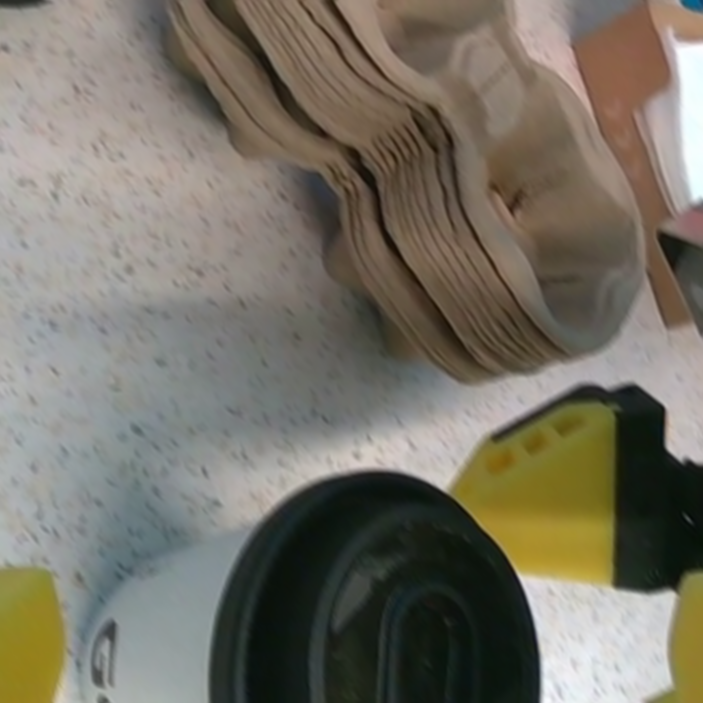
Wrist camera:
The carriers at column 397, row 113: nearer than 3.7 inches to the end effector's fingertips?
no
